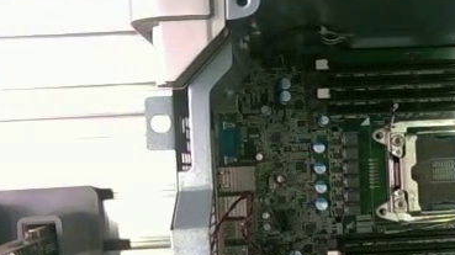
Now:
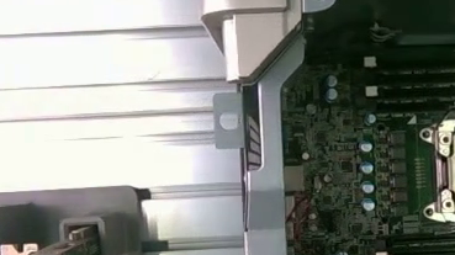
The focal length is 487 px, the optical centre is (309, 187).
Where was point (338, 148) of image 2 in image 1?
[292, 149]
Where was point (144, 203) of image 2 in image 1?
[106, 203]
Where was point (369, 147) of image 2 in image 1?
[322, 148]
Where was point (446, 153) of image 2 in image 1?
[399, 154]
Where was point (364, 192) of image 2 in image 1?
[317, 192]
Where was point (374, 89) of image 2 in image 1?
[326, 91]
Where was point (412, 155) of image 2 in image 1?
[365, 156]
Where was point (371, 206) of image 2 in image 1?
[324, 206]
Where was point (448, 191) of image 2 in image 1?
[400, 191]
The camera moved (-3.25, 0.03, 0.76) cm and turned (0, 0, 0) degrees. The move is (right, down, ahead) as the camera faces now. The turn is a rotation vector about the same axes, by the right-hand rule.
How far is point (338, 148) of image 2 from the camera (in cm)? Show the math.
Match in image 1: (292, 149)
Lens distortion: small
Without the rotation = (292, 149) rotated by (0, 0, 0) degrees = (292, 149)
Disparity in x = 292 - 338 = -46 px
Pixels from centre = 292 - 309 = -17 px
Depth = (focal length * move right - pixels from centre * move ahead) / disparity = (487 * (-3.25) - (-17) * 0.76) / (-46) = (-1582.75 - (-12.92)) / (-46) = -1569.83 / (-46) = 34.1 cm
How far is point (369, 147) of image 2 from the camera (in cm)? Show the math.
Match in image 1: (322, 148)
Lens distortion: small
Without the rotation = (322, 148) rotated by (0, 0, 0) degrees = (322, 148)
Disparity in x = 322 - 369 = -47 px
Pixels from centre = 322 - 309 = 13 px
Depth = (focal length * move right - pixels from centre * move ahead) / disparity = (487 * (-3.25) - 13 * 0.76) / (-47) = (-1582.75 - 9.88) / (-47) = -1592.63 / (-47) = 33.9 cm
